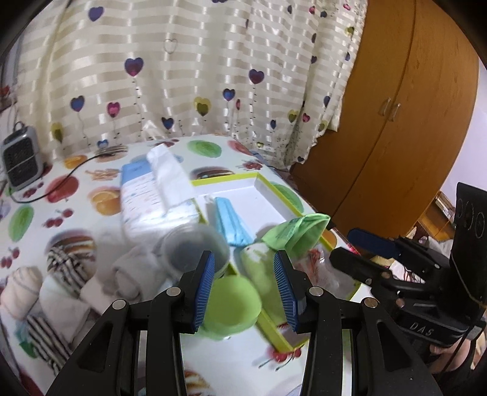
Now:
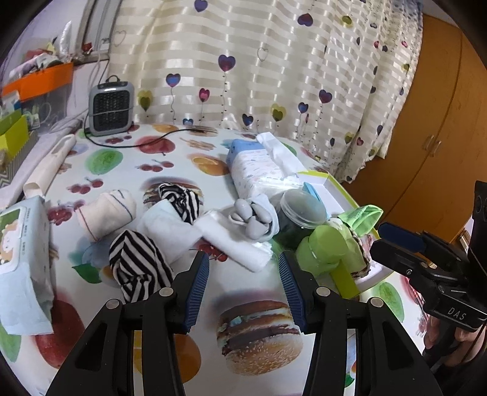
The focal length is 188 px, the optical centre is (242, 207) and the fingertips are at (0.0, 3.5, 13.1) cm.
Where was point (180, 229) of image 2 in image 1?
[64, 308]
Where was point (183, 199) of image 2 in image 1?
[63, 272]
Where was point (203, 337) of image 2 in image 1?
out of view
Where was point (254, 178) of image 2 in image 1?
[129, 224]
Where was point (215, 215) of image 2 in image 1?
[96, 282]
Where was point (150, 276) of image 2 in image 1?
[54, 361]
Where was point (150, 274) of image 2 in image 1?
[53, 359]
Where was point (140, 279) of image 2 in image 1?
[50, 362]
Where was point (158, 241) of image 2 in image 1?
[53, 323]
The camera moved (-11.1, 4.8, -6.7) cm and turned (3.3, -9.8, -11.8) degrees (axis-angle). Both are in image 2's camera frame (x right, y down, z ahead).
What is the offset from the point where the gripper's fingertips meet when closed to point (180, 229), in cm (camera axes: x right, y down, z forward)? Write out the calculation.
In image 1: (64, 308)
Lens distortion: too large to triangulate
Depth ≈ 19.2 cm
Right of the camera ≈ -6.7 cm
Down from the camera ≈ 2.4 cm
From the fingertips = (right, down, depth) - fingertips = (-6.7, 2.4, 19.2) - (0.0, 3.5, 13.1) = (-6.7, -1.1, 6.1) cm
Between the fingers? no
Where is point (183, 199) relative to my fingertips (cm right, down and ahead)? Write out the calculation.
In image 1: (63, 272)
Lens distortion: too large to triangulate
Depth ≈ 21.9 cm
Right of the camera ≈ -7.2 cm
Down from the camera ≈ -0.9 cm
From the fingertips = (right, down, depth) - fingertips = (-7.2, -0.9, 21.9) - (0.0, 3.5, 13.1) = (-7.2, -4.4, 8.8) cm
Between the fingers? no
